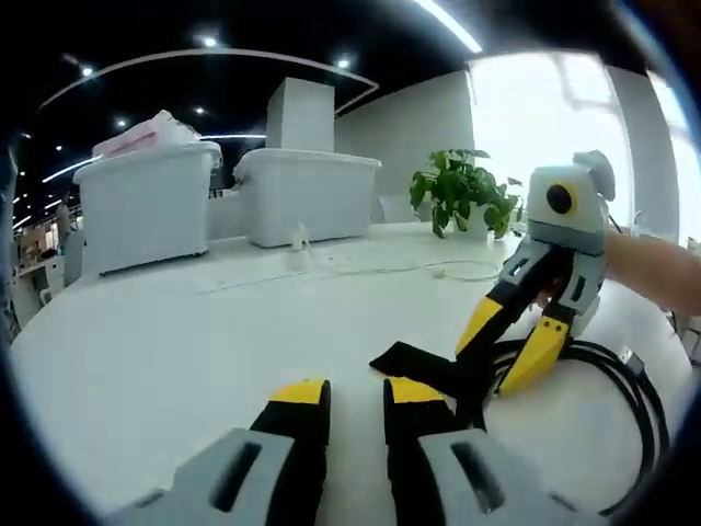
Input: Which one is more in the foreground, pixel (x=435, y=246) or pixel (x=191, y=113)?
Output: Pixel (x=435, y=246)
Input: Pixel (x=356, y=163) is how far from the camera? Don't use digits.
Output: Sixty-two centimetres
Input: Could you estimate how far pixel (x=364, y=415) is from the camera? Don't use digits.
Output: Ten centimetres
Input: what depth is pixel (x=429, y=236) at
Don't use digits.
Output: Seventy-six centimetres
